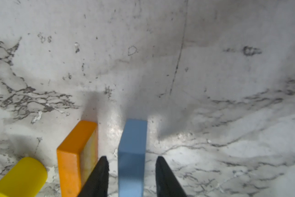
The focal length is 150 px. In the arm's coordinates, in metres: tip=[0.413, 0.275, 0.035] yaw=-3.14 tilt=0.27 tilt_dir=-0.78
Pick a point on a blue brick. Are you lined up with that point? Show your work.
Blue brick: at (132, 136)
Spot straight below the gripper: (131, 166)
Offset right in the picture: about 0.001 m
Offset up in the picture: about 0.019 m
Picture right, in the arm's axes = (cos(yaw), sin(yaw)) = (cos(-3.14), sin(-3.14)) = (-1.000, -0.002)
Picture up, in the arm's axes = (-sin(yaw), cos(yaw)) = (0.002, -1.000)
Move = offset right * picture right + offset up * picture up = 0.001 * (-1.000, -0.002) + 0.019 * (0.002, -1.000) = (-0.001, -0.019) m
New position = tip + move = (0.413, 0.275) + (-0.001, -0.019) = (0.412, 0.256) m
Length of the move = sqrt((-0.001)^2 + (-0.019)^2) = 0.019 m
Lined up (within 0.02 m)? 0.019 < 0.02, so yes
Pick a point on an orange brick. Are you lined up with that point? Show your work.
Orange brick: at (76, 155)
Spot straight below the gripper: (131, 166)
Offset right in the picture: about -0.029 m
Offset up in the picture: about 0.012 m
Picture right, in the arm's axes = (cos(yaw), sin(yaw)) = (cos(-3.14), sin(-3.14)) = (-1.000, -0.002)
Picture up, in the arm's axes = (-sin(yaw), cos(yaw)) = (0.002, -1.000)
Move = offset right * picture right + offset up * picture up = -0.029 * (-1.000, -0.002) + 0.012 * (0.002, -1.000) = (0.029, -0.012) m
New position = tip + move = (0.413, 0.275) + (0.029, -0.012) = (0.442, 0.263) m
Length of the move = sqrt(0.029^2 + (-0.012)^2) = 0.031 m
Lined up (within 0.02 m)? 0.031 >= 0.02, so no
